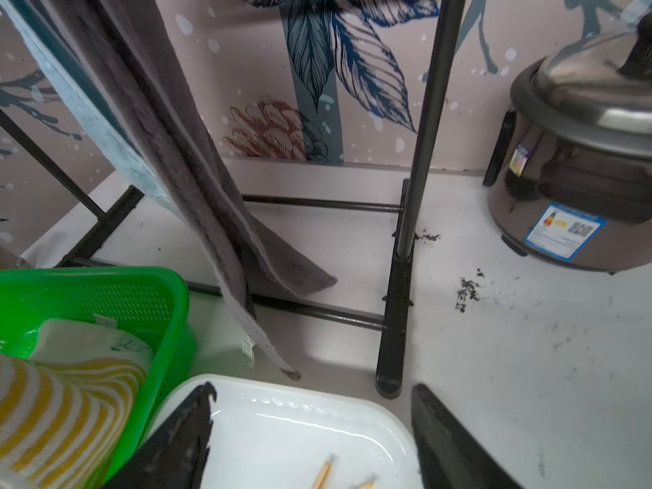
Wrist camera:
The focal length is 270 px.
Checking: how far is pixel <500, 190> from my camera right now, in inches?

~14 inches

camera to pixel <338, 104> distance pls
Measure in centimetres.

~52 centimetres

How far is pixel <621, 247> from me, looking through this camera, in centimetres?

~29 centimetres

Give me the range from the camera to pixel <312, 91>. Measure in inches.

~20 inches

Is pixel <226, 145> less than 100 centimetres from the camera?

Yes

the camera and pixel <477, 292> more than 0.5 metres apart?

No

